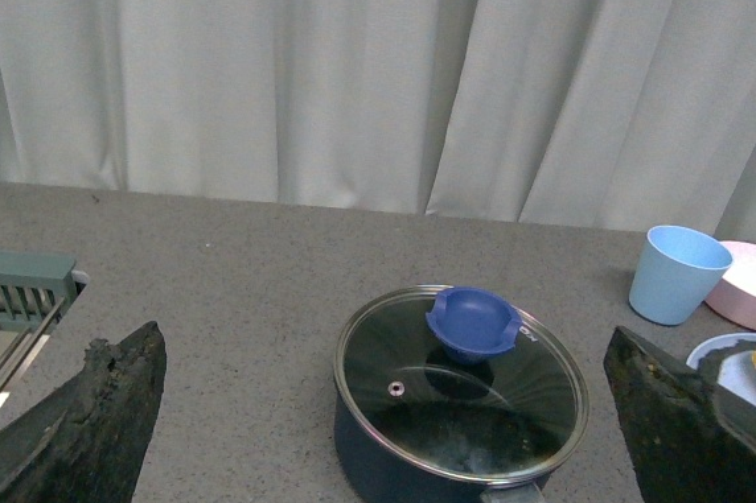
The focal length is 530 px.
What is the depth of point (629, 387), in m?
0.091
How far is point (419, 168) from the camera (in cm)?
66.7
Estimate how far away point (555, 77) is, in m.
0.612
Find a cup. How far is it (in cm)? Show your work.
Pixel: (664, 291)
Edge pixels: (664, 324), (695, 231)
Size in pixels = sqrt((695 - 664)^2 + (324 - 231)^2) = 98 px
Actual size: about 10.4 cm
Distance = focal length * actual size / size in pixels = 530 * 10.4 / 98 = 56.2 cm
